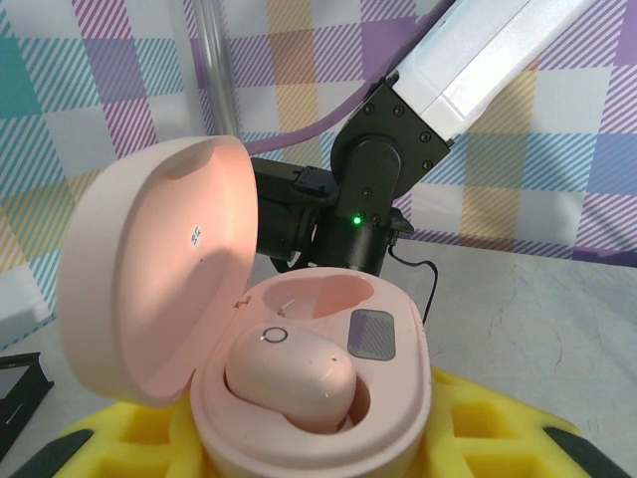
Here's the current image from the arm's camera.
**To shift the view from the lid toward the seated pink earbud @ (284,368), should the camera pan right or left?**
right

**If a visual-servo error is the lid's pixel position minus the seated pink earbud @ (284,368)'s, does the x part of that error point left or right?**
left

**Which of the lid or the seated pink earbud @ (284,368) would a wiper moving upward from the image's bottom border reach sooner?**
the seated pink earbud

